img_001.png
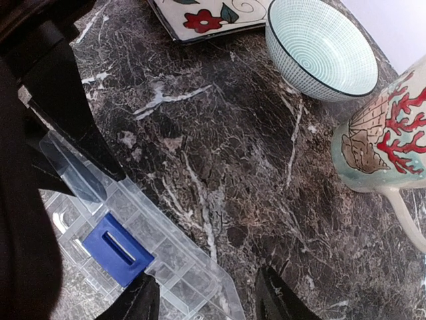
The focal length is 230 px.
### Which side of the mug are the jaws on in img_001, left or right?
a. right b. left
b

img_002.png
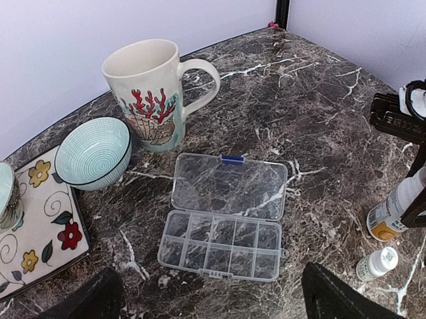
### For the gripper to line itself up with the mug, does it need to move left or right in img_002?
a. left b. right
a

